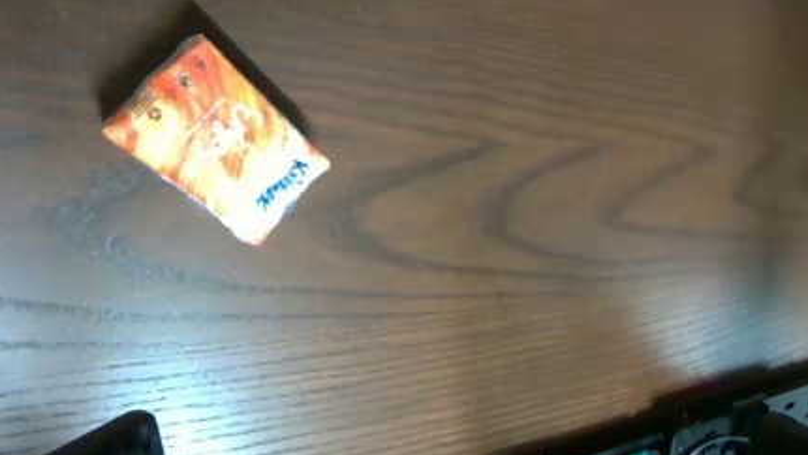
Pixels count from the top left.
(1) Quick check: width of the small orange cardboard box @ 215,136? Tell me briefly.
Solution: My estimate is 4.8 centimetres.
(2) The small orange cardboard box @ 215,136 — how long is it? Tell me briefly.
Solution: It comes to about 7.3 centimetres.
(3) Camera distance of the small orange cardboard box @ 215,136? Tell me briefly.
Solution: Roughly 23.7 centimetres from the viewpoint.
